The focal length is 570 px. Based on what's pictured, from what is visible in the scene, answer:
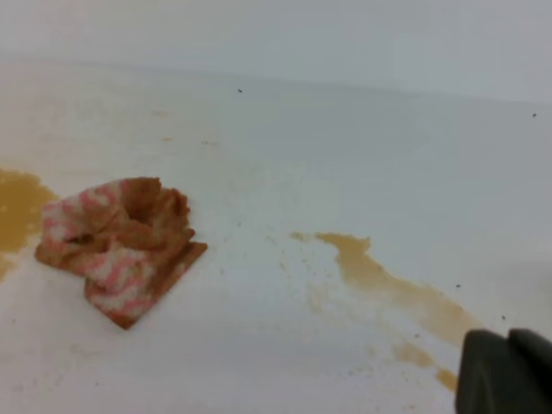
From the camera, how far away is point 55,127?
483 millimetres

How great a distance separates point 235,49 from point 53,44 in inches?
7.21

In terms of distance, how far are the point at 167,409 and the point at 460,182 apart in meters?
0.298

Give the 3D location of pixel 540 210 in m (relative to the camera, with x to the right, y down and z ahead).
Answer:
(0.203, 0.003, 0.444)

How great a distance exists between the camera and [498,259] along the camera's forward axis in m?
0.396

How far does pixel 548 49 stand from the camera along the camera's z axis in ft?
1.735

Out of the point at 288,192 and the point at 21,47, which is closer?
the point at 288,192

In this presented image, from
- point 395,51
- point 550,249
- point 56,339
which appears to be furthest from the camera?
point 395,51

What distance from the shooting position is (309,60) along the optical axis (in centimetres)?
55.8

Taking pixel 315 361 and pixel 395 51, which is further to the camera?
pixel 395 51

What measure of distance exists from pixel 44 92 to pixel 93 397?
0.337 m

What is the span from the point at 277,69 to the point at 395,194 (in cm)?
19.8

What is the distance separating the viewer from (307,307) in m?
0.345

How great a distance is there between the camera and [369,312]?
34.7cm

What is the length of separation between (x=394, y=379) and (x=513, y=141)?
0.301m

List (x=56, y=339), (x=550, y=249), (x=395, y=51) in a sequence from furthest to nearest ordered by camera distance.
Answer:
(x=395, y=51) → (x=550, y=249) → (x=56, y=339)

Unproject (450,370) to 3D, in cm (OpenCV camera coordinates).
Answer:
(9.6, 9.1, 31.7)

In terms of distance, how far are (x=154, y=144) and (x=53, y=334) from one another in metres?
0.204

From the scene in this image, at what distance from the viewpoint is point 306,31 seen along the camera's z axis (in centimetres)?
53.9

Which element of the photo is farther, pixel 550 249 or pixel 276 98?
pixel 276 98

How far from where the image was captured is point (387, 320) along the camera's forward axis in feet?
1.123

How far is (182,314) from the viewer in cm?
33.3

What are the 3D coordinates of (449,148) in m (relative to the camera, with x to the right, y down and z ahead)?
(0.151, -0.051, 0.504)
